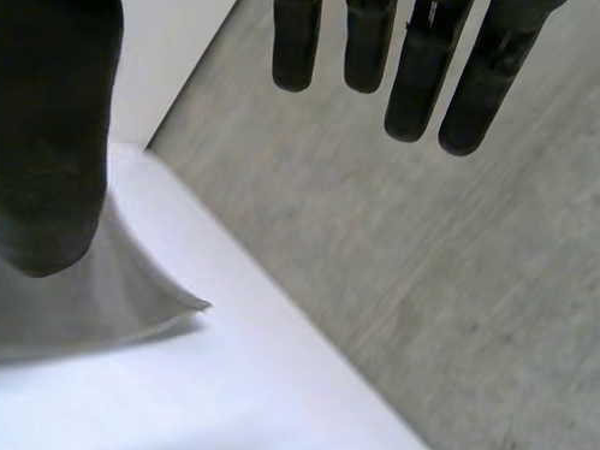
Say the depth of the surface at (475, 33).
Its depth is about 24.9 inches.
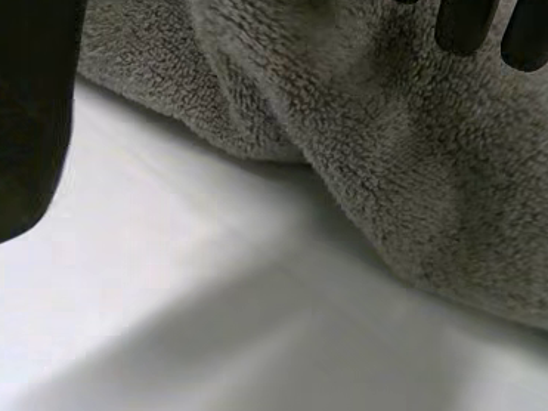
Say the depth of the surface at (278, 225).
Its depth is about 9.3 inches.
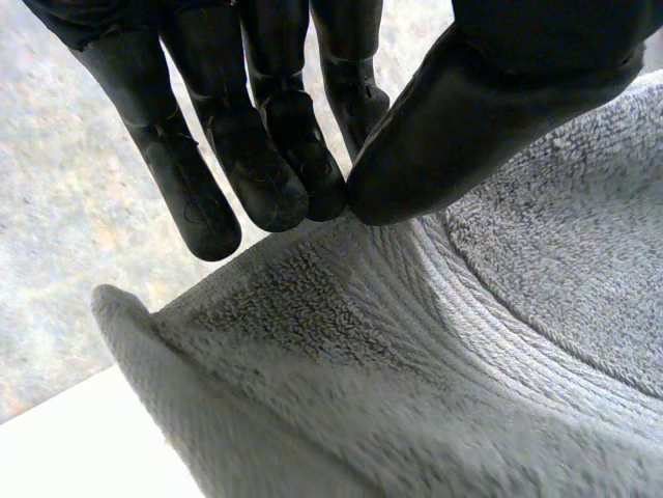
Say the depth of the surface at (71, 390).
Its depth is about 18.8 inches.
